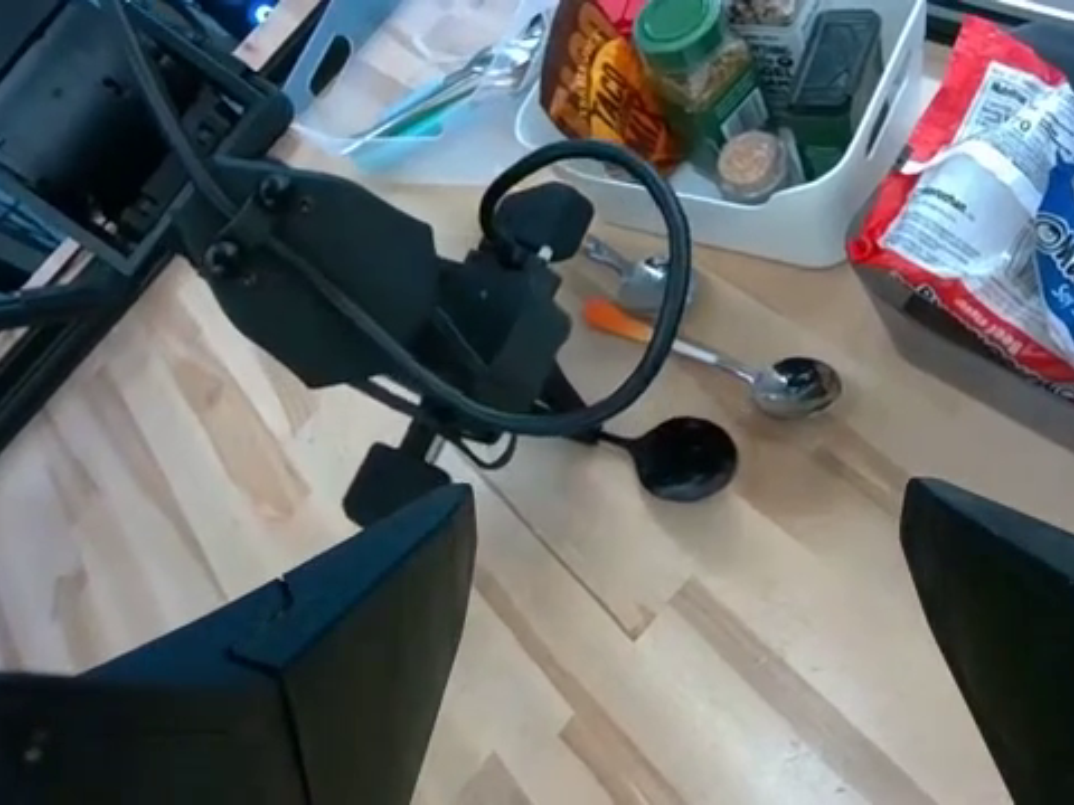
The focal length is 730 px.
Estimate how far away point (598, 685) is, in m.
0.35
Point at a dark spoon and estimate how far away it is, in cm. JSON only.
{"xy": [681, 455], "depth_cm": 37.3}
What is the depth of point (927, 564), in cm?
11.0
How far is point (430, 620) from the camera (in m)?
0.09
